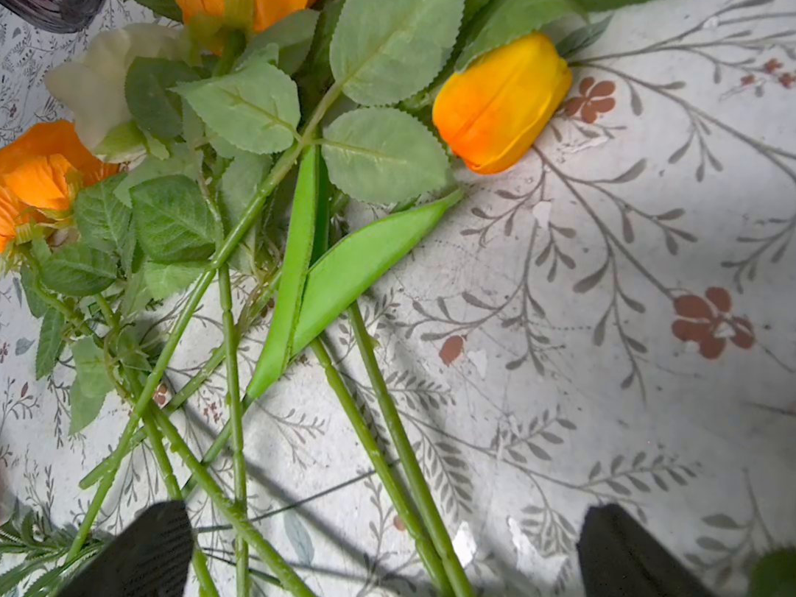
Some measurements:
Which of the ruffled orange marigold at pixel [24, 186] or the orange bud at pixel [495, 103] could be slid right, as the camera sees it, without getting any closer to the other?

the orange bud

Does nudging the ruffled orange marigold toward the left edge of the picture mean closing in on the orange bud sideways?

no

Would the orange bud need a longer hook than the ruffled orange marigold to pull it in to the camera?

no

